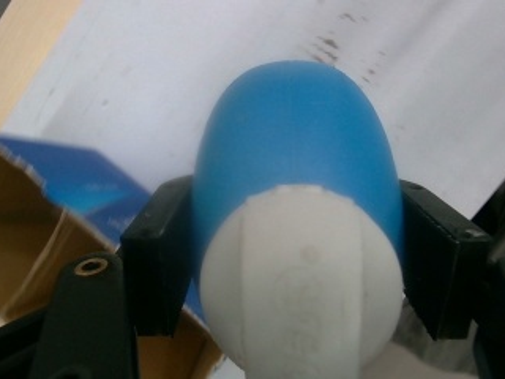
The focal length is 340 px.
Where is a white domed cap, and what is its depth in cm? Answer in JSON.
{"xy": [300, 277], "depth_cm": 5.7}
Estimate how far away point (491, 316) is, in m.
0.070
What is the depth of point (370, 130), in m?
0.086
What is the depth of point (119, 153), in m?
0.406
